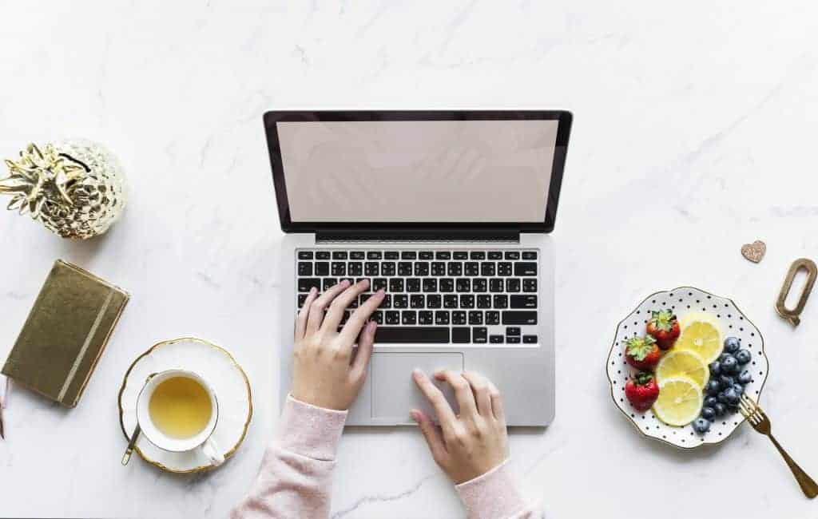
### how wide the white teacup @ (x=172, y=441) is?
3.4 inches

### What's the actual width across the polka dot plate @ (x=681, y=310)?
6.9 inches

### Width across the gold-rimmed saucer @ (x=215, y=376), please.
5.9 inches

